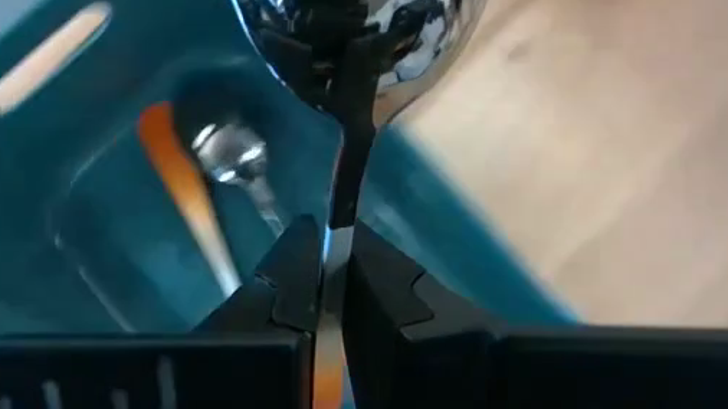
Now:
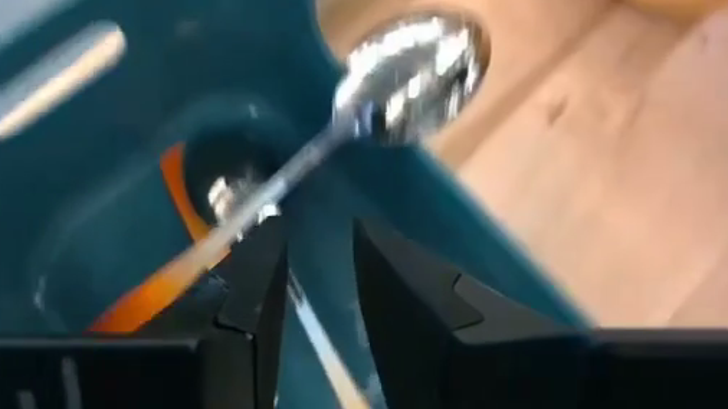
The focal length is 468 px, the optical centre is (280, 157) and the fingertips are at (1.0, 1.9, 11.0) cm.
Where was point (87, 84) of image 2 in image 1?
[77, 55]
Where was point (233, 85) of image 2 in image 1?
[210, 41]
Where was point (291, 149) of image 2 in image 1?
[269, 97]
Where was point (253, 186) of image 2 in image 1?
[235, 133]
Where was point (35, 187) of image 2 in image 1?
[41, 150]
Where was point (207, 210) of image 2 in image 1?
[195, 153]
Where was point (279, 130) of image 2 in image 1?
[256, 78]
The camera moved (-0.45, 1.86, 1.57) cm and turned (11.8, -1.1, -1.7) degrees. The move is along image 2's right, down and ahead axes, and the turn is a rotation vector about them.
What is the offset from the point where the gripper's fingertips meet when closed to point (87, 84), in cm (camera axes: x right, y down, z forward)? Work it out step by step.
Same point in image 1: (77, 55)
Lens distortion: small
Without the rotation = (77, 55) rotated by (-11.8, 1.1, 1.7) degrees = (94, 148)
Parallax in y = 148 - 84 = 64 px
Pixels from centre = 148 - 157 = -9 px
Depth = (focal length * move down - pixels from centre * move ahead) / parallax = (468 * 1.86 - (-9) * 1.57) / 64 = (870.48 - (-14.13)) / 64 = 884.61 / 64 = 13.8 cm
Right of the camera = (x - centre x) * depth / focal length = (87 - 280) * 13.8 / 468 = -5.7 cm
Down from the camera = (y - centre y) * depth / focal length = (84 - 157) * 13.8 / 468 = -2.2 cm
Offset = (right, down, depth) - fingertips = (-5.7, -2.2, 13.8) - (1.0, 1.9, 11.0) = (-6.7, -4.1, 2.8) cm
Between the fingers? no
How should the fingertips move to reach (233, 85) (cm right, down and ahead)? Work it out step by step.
Same point in image 1: (210, 41)
Lens distortion: small
Without the rotation = (210, 41) rotated by (-11.8, 1.1, 1.7) degrees = (223, 138)
Parallax in y = 138 - 85 = 53 px
Pixels from centre = 138 - 157 = -19 px
Depth = (focal length * move down - pixels from centre * move ahead) / parallax = (468 * 1.86 - (-19) * 1.57) / 53 = (870.48 - (-29.83)) / 53 = 900.31 / 53 = 17.0 cm
Right of the camera = (x - centre x) * depth / focal length = (233 - 280) * 17.0 / 468 = -1.7 cm
Down from the camera = (y - centre y) * depth / focal length = (85 - 157) * 17.0 / 468 = -2.6 cm
Offset = (right, down, depth) - fingertips = (-1.7, -2.6, 17.0) - (1.0, 1.9, 11.0) = (-2.7, -4.5, 6.0) cm
Between the fingers? no
